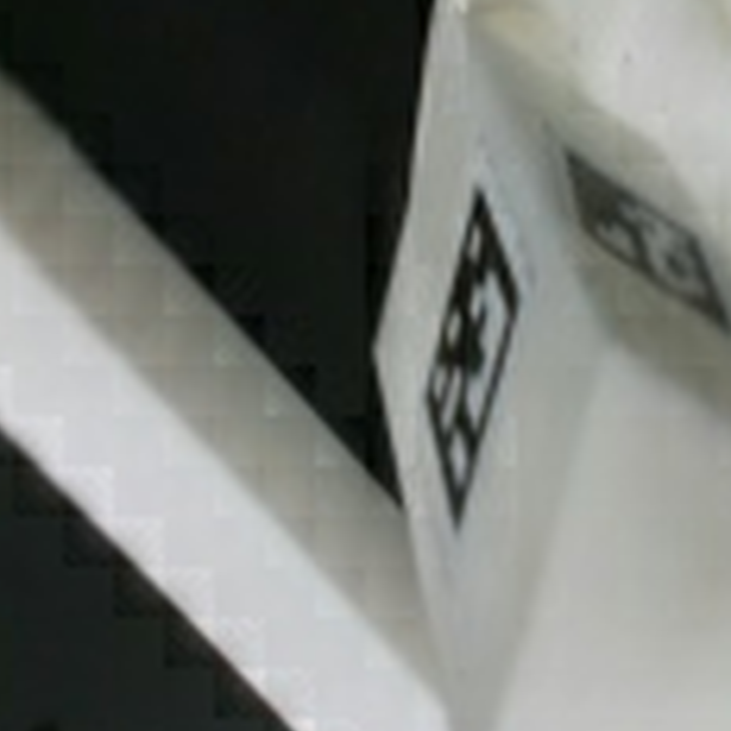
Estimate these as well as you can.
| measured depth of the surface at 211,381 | 8 inches |
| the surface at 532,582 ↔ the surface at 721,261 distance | 2 inches |
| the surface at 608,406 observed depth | 4 inches |
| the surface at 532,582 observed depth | 4 inches |
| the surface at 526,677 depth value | 4 inches |
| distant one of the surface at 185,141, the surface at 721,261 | the surface at 185,141 |
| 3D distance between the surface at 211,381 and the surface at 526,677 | 4 inches |
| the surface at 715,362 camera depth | 4 inches |
